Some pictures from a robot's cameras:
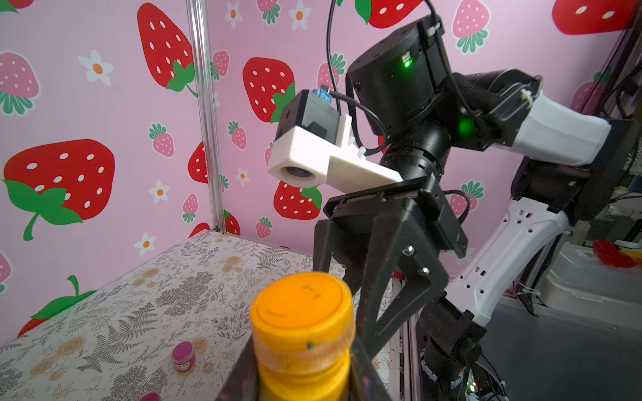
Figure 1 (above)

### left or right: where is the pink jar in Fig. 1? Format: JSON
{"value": "left"}

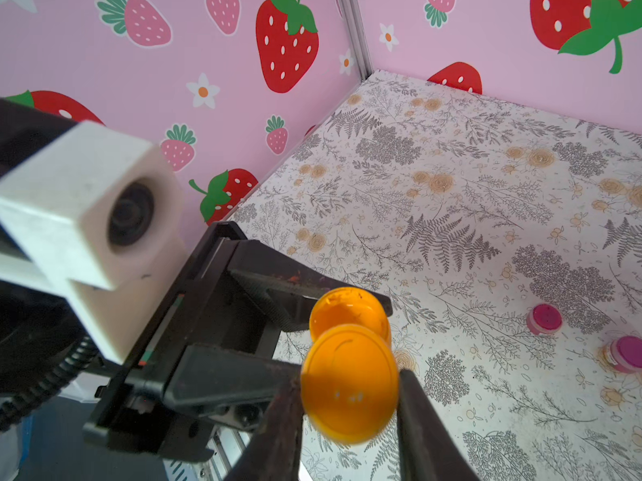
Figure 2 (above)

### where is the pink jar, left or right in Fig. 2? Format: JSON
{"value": "right"}

